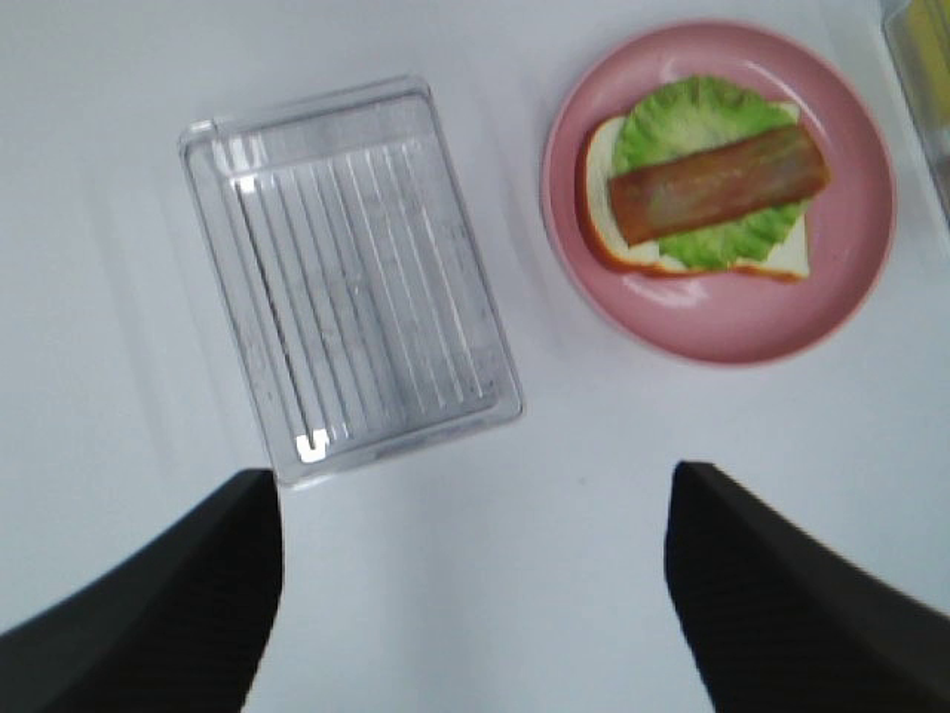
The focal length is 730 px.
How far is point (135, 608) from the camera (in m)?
0.08
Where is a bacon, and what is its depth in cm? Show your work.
Location: (777, 167)
Opposite edges: (615, 214), (820, 154)
Apparent size = sqrt((820 - 615)^2 + (214 - 154)^2) = 214 px
Real size: about 12.3 cm
Distance = focal length * real size / apparent size = 730 * 12.3 / 214 = 42.0 cm
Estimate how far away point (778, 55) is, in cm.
44.0
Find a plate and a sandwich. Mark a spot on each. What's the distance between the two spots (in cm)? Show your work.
Plate: pixel (728, 318), depth: about 43.9 cm
Sandwich: pixel (698, 184), depth: about 41.5 cm
Difference in the image plane: about 7.9 cm
Depth difference = 43.9 - 41.5 = 2.4 cm
Total distance = sqrt(difference in the image plane^2 + depth difference^2) = sqrt(7.9^2 + 2.4^2) = 8.3 cm
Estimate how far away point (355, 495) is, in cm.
41.1
